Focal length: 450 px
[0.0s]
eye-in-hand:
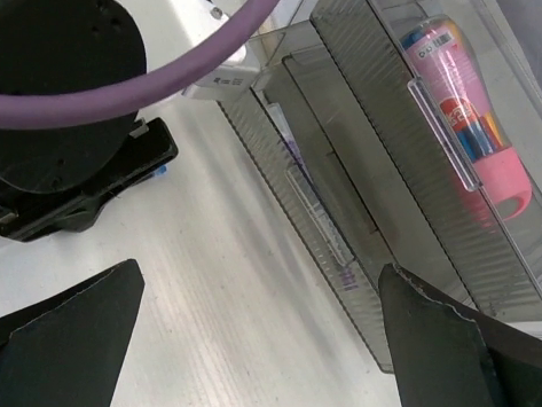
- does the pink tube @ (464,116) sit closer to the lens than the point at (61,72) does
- nope
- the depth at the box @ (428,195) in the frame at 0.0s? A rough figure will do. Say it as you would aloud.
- two hundred ninety-two millimetres
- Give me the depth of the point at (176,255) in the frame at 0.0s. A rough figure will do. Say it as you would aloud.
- three hundred thirty-nine millimetres
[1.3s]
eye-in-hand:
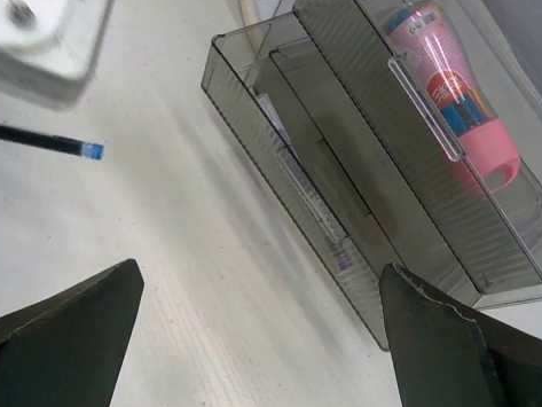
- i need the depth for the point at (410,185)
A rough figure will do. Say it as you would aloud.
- three hundred eleven millimetres
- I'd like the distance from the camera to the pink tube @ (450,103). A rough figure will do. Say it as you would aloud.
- two hundred eighty-four millimetres
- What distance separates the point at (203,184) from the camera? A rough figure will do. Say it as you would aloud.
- three hundred seventy-two millimetres
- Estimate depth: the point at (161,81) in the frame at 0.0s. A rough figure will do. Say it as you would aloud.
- one hundred ten millimetres
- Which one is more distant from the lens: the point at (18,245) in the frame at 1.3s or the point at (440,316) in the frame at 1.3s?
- the point at (18,245) in the frame at 1.3s
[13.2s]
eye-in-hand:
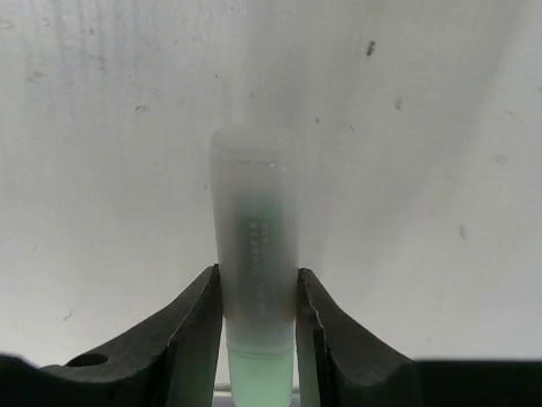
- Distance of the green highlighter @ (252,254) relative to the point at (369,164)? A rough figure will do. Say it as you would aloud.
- sixty millimetres
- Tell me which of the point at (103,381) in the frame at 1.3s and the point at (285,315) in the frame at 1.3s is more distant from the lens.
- the point at (285,315) in the frame at 1.3s
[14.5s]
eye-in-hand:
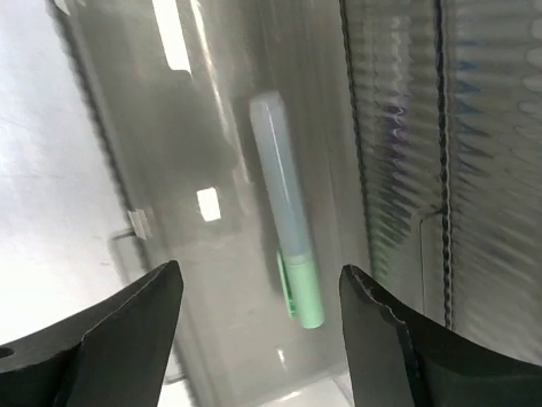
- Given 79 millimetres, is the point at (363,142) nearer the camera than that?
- nope
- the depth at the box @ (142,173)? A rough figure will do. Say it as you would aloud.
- two hundred two millimetres
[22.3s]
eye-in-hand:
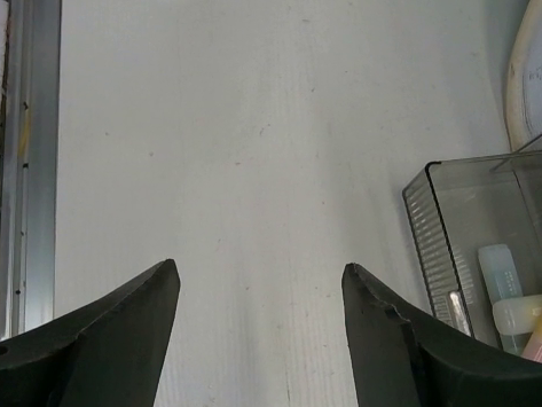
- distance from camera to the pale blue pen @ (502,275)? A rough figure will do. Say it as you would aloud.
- three hundred twenty-seven millimetres
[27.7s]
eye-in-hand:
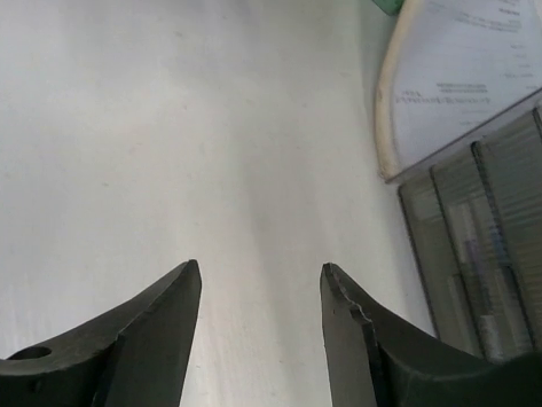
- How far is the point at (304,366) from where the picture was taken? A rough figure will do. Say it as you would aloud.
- three hundred thirty-eight millimetres
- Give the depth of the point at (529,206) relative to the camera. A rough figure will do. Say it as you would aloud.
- two hundred sixty-five millimetres
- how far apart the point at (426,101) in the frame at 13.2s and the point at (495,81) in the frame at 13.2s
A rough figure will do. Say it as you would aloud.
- twenty-four millimetres
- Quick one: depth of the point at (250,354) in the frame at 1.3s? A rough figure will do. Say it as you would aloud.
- three hundred thirty-four millimetres
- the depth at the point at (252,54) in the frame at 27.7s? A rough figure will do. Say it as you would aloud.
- three hundred ninety-nine millimetres
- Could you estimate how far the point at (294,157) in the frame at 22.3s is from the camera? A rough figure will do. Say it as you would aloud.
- three hundred fifty-three millimetres
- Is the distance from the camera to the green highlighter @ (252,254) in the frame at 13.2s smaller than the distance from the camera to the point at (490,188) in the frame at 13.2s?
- yep
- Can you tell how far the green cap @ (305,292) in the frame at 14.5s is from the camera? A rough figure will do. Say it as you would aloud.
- two hundred thirty-four millimetres
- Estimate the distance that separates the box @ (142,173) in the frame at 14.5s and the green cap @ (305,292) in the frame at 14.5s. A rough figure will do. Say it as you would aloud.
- one hundred two millimetres
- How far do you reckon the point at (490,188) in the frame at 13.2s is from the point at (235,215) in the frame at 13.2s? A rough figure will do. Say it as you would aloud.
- one hundred eleven millimetres
